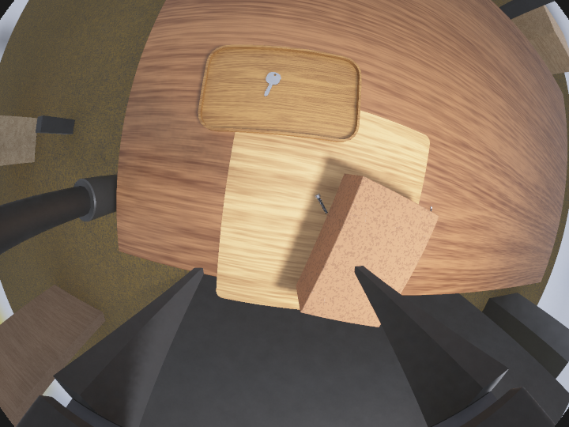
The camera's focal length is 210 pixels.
The tool-frame vertical offset from the gripper line to point x=301, y=115 comes out to 15.2 centimeters up.
The tool-frame vertical offset from the gripper line to the tray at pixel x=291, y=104 comes out to 16.9 centimeters up.
The tool-frame vertical offset from the gripper line to the bolt at pixel x=321, y=202 comes out to 1.7 centimeters up.
